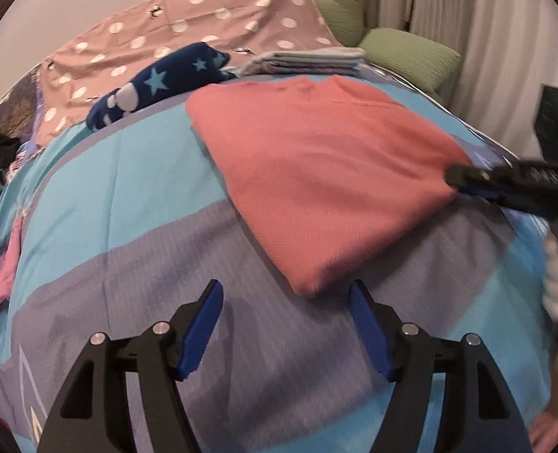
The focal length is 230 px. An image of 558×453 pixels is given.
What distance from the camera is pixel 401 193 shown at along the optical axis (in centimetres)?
14.4

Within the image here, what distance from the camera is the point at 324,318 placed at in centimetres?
11.8

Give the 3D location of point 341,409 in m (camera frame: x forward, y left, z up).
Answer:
(0.086, -0.031, -0.092)

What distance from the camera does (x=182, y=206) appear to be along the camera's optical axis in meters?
0.175

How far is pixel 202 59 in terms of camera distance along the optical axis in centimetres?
33.8

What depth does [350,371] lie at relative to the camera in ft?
0.324

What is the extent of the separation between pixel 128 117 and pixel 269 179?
0.368m

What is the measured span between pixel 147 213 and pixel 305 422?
0.608ft

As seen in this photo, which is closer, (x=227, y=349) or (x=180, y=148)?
(x=227, y=349)

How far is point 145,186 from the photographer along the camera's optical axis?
0.633 feet

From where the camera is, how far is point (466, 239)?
0.476 ft

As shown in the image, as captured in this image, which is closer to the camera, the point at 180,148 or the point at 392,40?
the point at 180,148

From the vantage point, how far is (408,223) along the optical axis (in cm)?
13.7

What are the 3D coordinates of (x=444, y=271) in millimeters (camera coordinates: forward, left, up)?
(131, -116, -33)

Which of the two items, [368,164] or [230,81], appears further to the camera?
[230,81]

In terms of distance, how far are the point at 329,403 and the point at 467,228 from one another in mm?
174

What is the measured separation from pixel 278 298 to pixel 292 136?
11.5cm
